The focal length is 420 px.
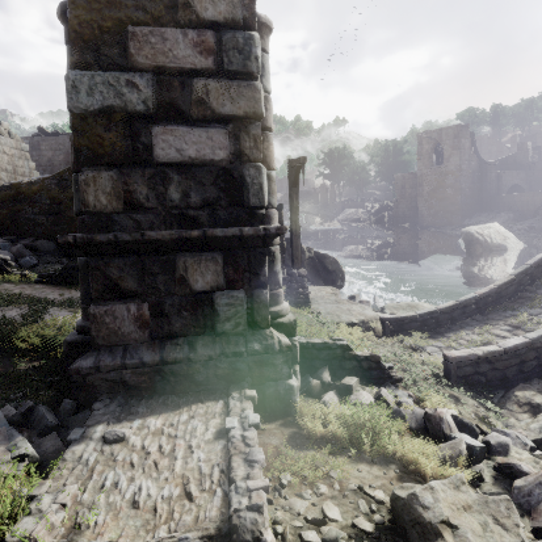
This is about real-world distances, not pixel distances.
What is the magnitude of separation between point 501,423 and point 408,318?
4946 mm

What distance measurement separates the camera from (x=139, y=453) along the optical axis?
468 cm

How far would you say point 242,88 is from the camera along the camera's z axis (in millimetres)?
5942

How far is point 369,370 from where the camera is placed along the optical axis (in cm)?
784

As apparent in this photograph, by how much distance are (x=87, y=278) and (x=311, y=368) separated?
13.3ft

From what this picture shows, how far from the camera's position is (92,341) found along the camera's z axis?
6.10 metres

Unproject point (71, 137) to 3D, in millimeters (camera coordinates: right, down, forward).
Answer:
(-2993, -2043, 6445)

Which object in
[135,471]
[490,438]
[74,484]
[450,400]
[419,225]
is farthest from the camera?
[419,225]

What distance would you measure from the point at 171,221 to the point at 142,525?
3721 mm

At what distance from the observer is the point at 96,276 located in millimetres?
6032

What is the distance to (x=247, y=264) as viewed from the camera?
249 inches

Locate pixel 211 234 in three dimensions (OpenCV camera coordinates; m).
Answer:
(-0.82, -0.54, 5.98)

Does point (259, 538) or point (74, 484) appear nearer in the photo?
point (259, 538)

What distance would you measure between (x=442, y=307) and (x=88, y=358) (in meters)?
10.7

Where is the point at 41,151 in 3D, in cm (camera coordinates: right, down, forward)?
(-1868, -990, 3516)

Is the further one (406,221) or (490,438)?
(406,221)

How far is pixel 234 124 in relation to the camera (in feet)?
19.9

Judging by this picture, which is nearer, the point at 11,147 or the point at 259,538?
the point at 259,538

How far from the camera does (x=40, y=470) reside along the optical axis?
4581mm

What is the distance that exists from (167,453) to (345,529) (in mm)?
1999

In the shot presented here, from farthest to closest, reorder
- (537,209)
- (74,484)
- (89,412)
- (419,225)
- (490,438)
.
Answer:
(419,225), (537,209), (490,438), (89,412), (74,484)

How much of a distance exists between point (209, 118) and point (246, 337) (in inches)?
128

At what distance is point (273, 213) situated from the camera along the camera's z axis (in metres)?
7.00
